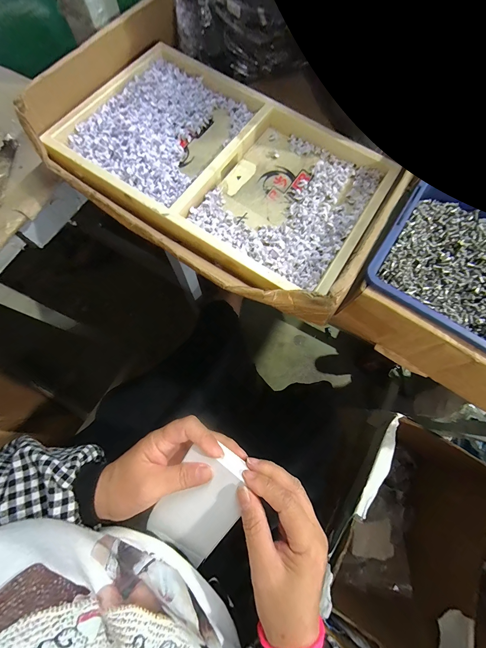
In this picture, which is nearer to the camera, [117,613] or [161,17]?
[117,613]

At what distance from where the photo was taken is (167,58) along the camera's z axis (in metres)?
0.305

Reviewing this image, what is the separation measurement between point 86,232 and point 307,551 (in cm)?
121.3

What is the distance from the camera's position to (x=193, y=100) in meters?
0.302

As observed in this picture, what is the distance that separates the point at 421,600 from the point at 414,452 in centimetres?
48.7

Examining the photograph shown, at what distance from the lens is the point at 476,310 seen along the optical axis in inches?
8.28

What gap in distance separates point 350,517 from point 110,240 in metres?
1.250

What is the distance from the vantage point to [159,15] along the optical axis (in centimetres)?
29.7

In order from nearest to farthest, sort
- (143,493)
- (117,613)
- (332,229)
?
(117,613) → (143,493) → (332,229)

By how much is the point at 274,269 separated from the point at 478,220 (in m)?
0.186

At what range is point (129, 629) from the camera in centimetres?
14.9

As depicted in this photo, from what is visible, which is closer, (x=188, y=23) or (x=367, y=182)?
(x=367, y=182)

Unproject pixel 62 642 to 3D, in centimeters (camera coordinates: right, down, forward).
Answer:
(-8.5, 15.1, 12.1)

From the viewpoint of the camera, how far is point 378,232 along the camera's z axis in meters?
0.215

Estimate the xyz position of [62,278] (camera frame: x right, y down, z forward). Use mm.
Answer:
(-750, -189, 1066)

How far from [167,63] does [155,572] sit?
1.689 ft

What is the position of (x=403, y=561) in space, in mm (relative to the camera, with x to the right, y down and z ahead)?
(365, 539, 582)

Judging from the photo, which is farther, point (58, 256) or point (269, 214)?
point (58, 256)

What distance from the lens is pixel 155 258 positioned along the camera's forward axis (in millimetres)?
1238

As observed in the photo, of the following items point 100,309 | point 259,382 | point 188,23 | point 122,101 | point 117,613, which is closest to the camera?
point 117,613

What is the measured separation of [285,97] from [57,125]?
276mm

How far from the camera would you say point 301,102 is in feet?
1.104

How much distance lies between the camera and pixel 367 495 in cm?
53.9
